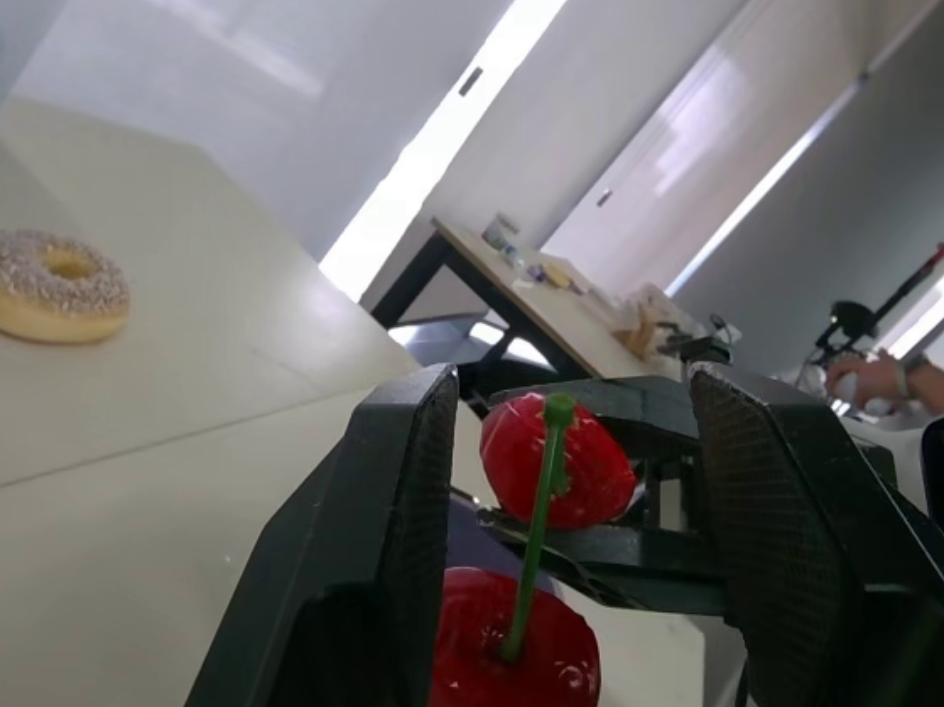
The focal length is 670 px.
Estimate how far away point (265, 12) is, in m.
0.869
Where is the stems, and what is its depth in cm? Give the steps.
Position in the image: (537, 522)
Edge pixels: (515, 662), (564, 394)
Apparent size = √((564 − 515)² + (662 − 394)²) = 272 px
Actual size ≈ 4.1 cm
Depth = focal length × actual size / apparent size = 670 × 4.1 / 272 = 10.1 cm
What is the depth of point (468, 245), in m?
1.393
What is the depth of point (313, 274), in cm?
71.9
